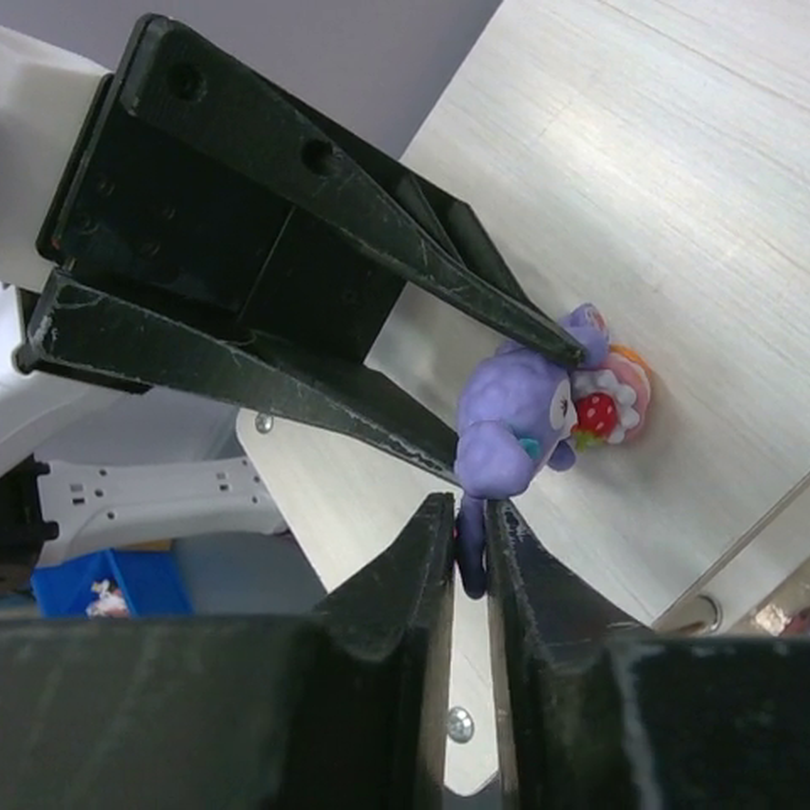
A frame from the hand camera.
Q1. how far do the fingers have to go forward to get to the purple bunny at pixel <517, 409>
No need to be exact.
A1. 0.02 metres

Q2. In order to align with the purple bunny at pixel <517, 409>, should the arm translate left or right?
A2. right

